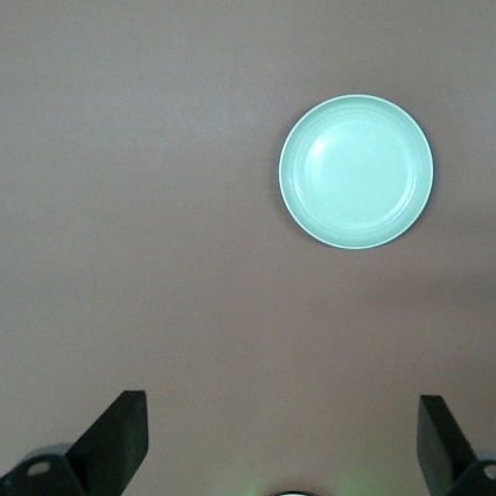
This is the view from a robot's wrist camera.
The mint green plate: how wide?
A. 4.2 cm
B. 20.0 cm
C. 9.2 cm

B

